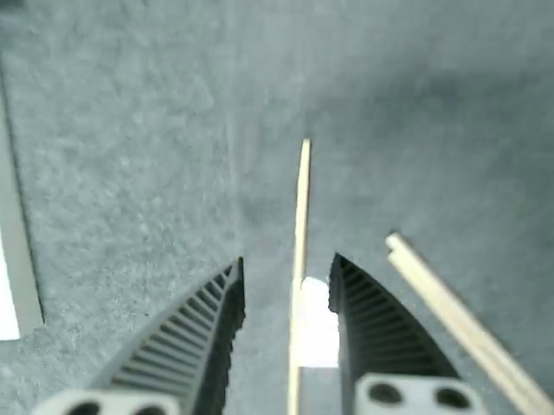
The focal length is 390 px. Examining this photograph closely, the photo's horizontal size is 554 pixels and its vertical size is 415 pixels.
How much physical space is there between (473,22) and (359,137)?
0.272 ft

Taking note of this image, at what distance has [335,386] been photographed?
0.243 metres

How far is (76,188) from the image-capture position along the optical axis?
0.265m

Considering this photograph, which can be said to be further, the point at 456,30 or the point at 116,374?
the point at 456,30

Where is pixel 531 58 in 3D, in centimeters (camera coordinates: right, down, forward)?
(13.4, -7.9, 20.4)

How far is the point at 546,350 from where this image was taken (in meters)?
0.217

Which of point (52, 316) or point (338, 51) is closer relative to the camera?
point (338, 51)

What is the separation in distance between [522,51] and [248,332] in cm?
22.4

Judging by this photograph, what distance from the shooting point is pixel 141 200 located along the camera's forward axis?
0.256 m

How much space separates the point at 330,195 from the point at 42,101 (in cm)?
20.2

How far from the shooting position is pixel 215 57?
238 mm

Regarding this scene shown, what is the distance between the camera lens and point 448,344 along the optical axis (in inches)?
8.96

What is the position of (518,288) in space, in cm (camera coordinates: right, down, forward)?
(13.4, 4.4, 21.7)

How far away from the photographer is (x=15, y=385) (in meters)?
0.293

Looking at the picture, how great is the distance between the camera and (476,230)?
0.218 m

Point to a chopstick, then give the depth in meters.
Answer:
(300, 207), 0.235 meters

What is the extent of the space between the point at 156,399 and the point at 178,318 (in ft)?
0.091
